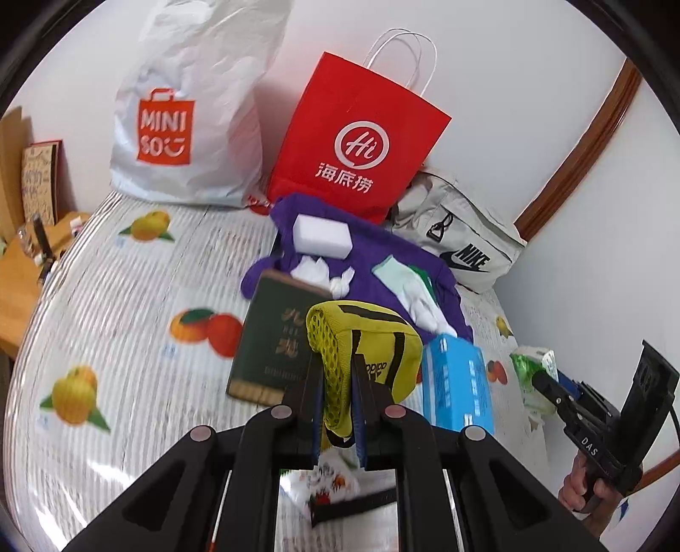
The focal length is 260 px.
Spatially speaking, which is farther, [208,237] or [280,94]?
[280,94]

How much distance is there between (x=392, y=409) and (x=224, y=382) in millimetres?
206

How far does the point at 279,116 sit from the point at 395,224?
325 millimetres

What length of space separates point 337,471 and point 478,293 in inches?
21.54

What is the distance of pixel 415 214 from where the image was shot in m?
0.477

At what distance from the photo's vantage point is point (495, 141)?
0.459 meters

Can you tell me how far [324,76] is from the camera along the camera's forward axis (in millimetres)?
263

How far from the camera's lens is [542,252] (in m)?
0.610

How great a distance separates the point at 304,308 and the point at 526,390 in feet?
0.807

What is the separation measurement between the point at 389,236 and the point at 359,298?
165mm

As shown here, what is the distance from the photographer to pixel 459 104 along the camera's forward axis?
1.283 feet

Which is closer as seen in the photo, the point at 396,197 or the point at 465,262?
the point at 396,197

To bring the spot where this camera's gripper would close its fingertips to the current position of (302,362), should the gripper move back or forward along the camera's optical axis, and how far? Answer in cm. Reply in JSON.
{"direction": "forward", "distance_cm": 8.3}

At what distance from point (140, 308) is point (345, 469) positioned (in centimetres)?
27.3

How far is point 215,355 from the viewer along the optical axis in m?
0.242

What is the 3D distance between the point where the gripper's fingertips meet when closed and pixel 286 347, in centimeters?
9.4

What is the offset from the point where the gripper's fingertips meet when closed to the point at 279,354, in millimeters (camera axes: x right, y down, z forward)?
(-46, 14, 78)

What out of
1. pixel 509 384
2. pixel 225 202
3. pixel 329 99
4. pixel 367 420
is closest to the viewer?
pixel 367 420

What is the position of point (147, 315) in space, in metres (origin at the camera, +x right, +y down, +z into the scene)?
(-0.201, 0.022, 0.226)

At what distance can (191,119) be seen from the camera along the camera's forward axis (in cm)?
21.0

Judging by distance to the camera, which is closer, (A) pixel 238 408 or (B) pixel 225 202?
(A) pixel 238 408

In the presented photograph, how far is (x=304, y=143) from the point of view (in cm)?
34.7

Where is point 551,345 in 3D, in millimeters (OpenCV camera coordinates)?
(619, 145, 548)

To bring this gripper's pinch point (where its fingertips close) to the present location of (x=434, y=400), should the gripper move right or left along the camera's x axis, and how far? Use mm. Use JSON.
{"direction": "right", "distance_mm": 126}

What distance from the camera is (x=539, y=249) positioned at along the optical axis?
622mm

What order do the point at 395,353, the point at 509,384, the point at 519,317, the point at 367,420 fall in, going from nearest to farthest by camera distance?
the point at 367,420 → the point at 395,353 → the point at 509,384 → the point at 519,317

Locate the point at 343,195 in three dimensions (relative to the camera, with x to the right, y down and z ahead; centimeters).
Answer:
(1.3, -17.3, 43.0)
